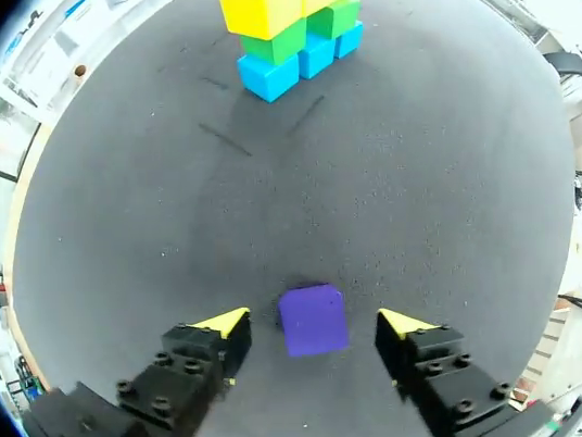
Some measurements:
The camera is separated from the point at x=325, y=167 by 0.141m.
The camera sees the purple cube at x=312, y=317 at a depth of 0.099m.
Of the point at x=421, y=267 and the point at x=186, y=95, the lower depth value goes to the point at x=421, y=267.
